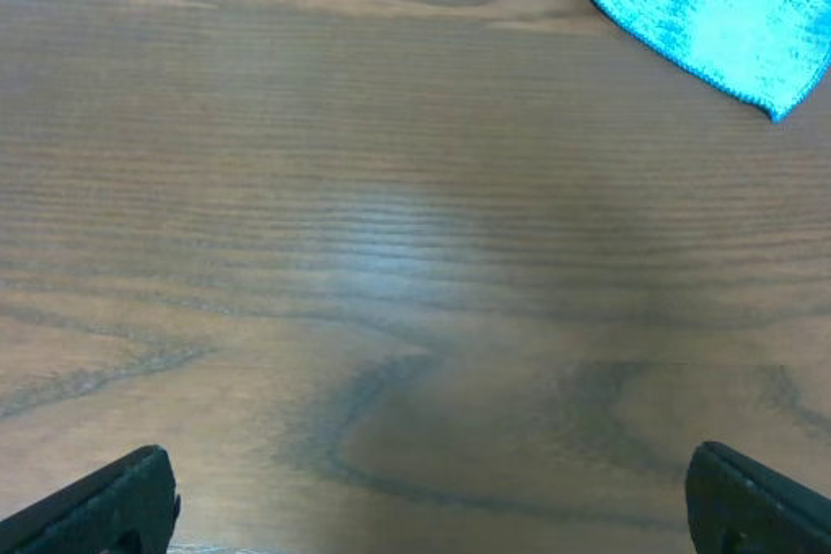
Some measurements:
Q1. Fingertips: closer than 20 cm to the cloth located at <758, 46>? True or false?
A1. False

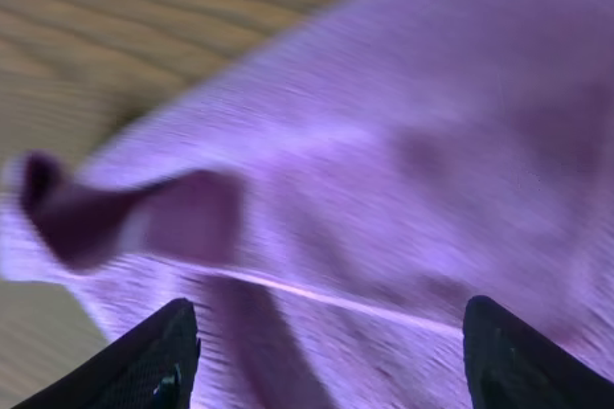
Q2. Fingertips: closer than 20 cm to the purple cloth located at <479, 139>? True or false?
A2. True

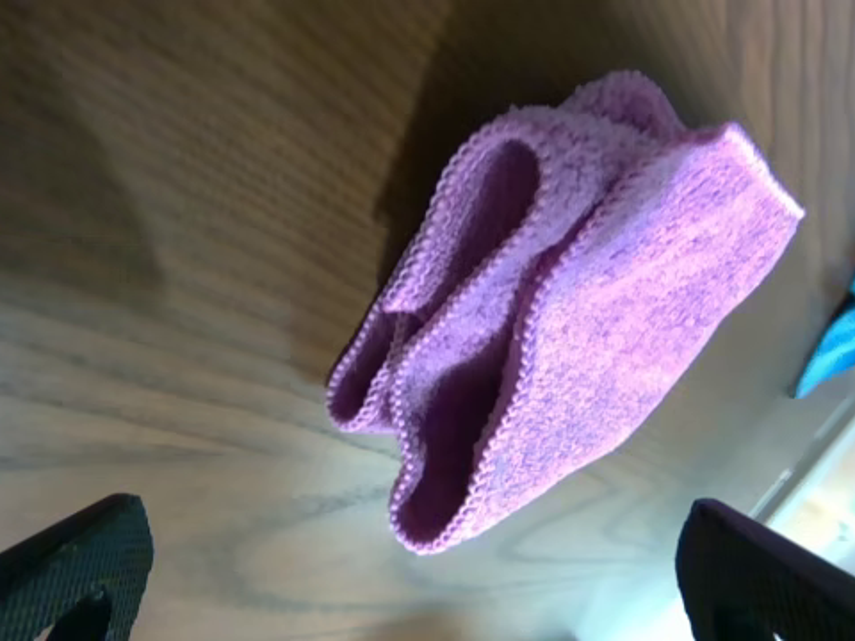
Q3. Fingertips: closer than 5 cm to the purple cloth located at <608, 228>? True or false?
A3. False

